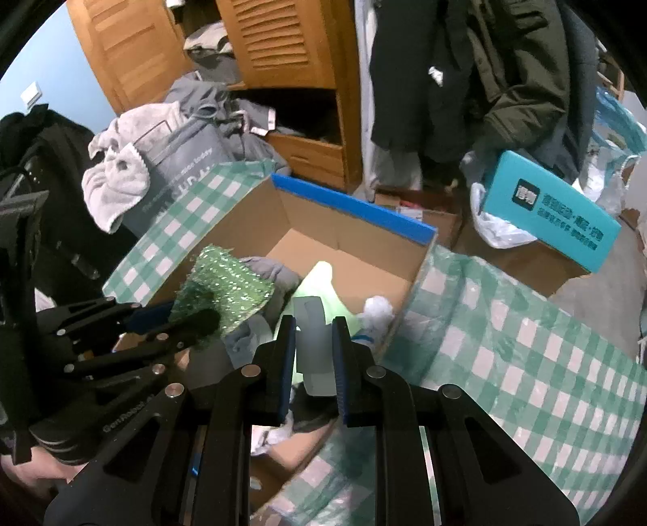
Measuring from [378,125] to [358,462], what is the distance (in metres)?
0.598

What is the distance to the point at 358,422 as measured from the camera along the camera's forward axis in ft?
0.208

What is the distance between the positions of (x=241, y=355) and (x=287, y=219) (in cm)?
22.6

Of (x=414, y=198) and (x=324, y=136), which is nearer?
(x=414, y=198)

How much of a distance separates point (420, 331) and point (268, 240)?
0.249 m

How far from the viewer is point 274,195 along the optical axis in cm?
34.1

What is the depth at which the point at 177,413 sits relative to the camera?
5.3 centimetres

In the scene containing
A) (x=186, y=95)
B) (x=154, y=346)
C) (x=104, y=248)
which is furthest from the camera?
(x=186, y=95)

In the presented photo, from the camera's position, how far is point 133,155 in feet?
1.230

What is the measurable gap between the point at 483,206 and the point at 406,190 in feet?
1.116

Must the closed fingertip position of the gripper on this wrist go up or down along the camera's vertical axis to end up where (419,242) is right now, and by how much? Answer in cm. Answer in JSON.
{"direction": "up", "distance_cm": 5.6}

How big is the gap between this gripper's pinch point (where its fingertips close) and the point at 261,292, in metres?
0.053

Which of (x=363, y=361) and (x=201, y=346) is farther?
(x=201, y=346)

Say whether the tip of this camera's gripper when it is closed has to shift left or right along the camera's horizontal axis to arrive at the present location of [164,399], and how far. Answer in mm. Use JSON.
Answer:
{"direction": "left", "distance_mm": 46}

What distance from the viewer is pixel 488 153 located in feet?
1.135

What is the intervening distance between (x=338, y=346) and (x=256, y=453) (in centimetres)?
20.1

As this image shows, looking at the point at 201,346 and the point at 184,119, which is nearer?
the point at 201,346

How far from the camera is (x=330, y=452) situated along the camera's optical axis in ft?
0.698

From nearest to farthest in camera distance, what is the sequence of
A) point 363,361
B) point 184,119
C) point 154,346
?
point 363,361
point 154,346
point 184,119

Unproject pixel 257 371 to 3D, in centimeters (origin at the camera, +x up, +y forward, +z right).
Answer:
(-3.6, 7.6, -1.8)

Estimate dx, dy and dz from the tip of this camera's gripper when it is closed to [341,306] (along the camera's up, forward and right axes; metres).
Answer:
(-0.019, 0.176, 0.034)

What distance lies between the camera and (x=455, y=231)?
0.625 metres

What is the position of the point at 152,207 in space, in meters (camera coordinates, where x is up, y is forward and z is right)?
(0.129, 0.493, -0.379)

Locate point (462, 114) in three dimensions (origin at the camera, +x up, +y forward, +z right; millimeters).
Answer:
(296, 371, 301)

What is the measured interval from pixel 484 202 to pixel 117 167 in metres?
0.765

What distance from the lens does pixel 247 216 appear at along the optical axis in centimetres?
31.8

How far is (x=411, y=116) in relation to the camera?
0.427 m
